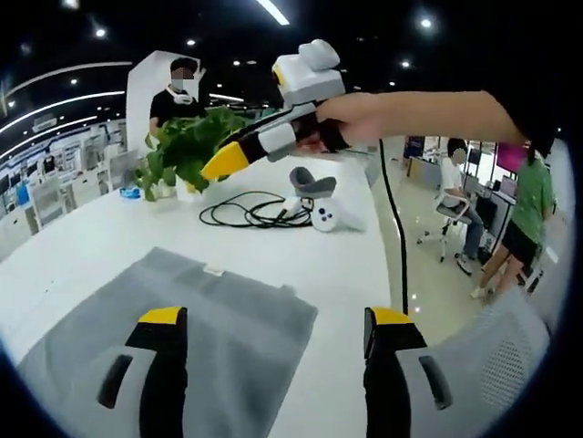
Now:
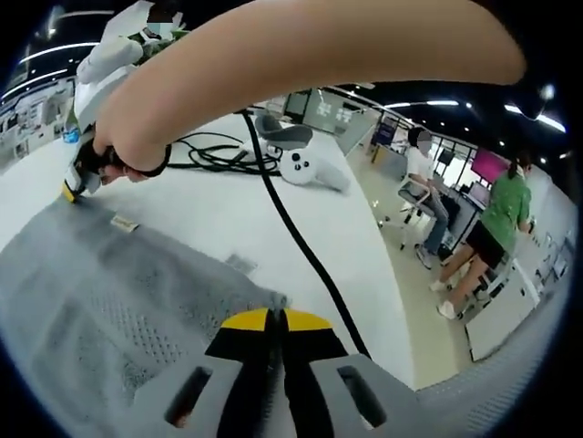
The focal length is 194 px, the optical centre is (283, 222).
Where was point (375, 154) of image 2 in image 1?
[409, 167]
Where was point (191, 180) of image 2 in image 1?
[249, 237]
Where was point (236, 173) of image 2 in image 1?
[280, 228]
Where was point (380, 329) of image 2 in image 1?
hidden
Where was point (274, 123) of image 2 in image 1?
[307, 176]
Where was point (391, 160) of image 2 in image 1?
[425, 171]
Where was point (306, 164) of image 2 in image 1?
[330, 216]
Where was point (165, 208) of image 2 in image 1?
[238, 259]
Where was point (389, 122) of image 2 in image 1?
[416, 134]
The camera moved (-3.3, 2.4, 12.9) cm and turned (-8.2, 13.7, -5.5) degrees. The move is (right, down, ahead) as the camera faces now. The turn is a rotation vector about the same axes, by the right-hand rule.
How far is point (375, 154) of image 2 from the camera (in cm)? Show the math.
Match in image 1: (409, 167)
Lens distortion: too large to triangulate
Depth by eye: about 462.2 cm
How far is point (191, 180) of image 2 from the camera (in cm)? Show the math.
Match in image 1: (249, 237)
Lens distortion: too large to triangulate
Depth by eye: about 25.0 cm
